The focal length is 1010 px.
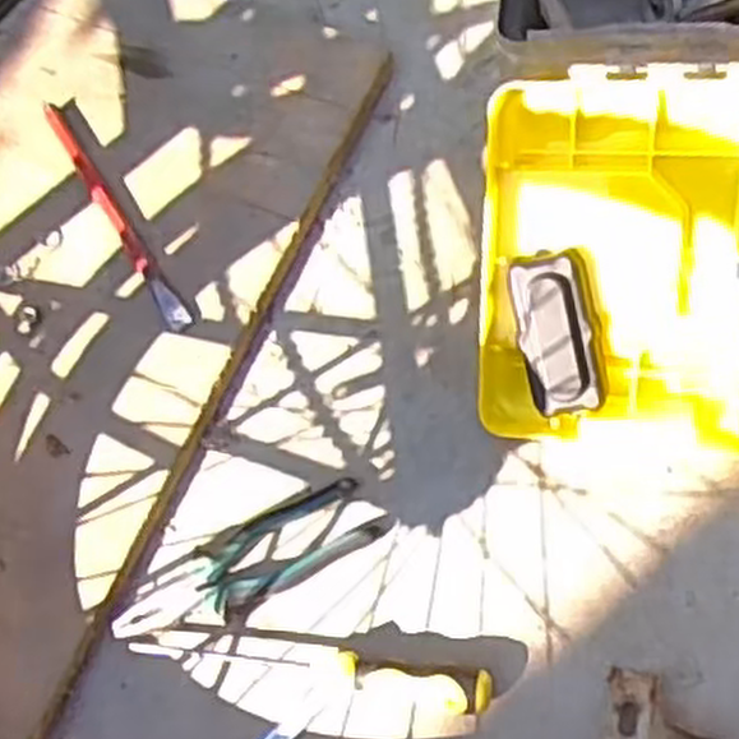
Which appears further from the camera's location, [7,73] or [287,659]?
[7,73]

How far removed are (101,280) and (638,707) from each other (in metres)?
0.499

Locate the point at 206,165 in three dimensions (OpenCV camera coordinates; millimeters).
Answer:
(-130, -162, 805)

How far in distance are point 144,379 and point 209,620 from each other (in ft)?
0.606

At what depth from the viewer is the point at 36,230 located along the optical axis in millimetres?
826

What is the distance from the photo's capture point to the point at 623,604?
2.160ft

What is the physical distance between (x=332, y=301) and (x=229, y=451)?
0.448 feet

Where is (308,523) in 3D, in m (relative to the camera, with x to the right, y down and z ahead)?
(-0.044, 0.111, 0.725)

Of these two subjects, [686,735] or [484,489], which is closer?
[686,735]

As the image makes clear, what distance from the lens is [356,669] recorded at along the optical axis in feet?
2.161

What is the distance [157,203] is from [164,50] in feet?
0.481

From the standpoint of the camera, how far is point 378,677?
656mm

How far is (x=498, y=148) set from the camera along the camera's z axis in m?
0.656

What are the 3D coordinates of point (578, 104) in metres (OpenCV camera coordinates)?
(0.134, -0.169, 0.647)

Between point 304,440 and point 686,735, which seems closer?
point 686,735

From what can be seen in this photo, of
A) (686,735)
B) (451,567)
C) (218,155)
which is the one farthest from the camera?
(218,155)

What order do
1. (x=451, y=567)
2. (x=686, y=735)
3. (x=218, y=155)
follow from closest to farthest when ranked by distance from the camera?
(x=686, y=735), (x=451, y=567), (x=218, y=155)

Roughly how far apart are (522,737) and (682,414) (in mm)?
235

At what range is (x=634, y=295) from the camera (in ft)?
2.192

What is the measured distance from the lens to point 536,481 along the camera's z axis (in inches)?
27.30

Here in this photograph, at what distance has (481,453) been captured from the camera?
711mm

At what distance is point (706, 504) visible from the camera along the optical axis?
2.179 feet

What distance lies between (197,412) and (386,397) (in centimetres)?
14.1
